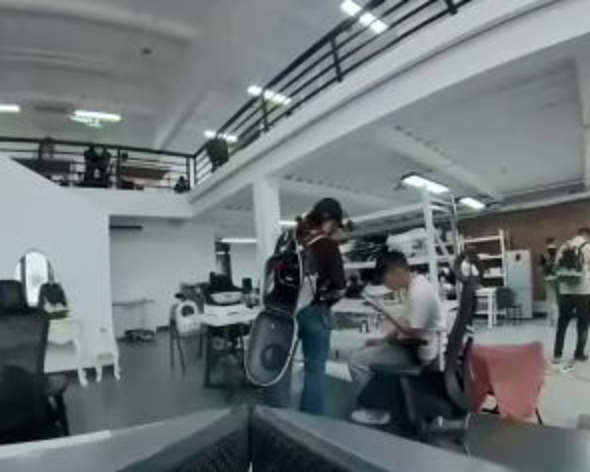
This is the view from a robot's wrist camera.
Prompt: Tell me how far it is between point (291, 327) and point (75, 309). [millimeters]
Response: I get 2622 millimeters.

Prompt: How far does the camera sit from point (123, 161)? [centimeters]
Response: Point (123, 161) sits about 486.0 centimeters away.

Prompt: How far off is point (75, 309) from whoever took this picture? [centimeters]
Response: Close to 274.8 centimeters.

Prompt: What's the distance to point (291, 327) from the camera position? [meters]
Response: Maybe 1.710 meters.

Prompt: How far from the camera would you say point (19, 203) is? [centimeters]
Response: I'd say 248.0 centimeters.

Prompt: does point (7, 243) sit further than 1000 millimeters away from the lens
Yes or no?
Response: Yes.

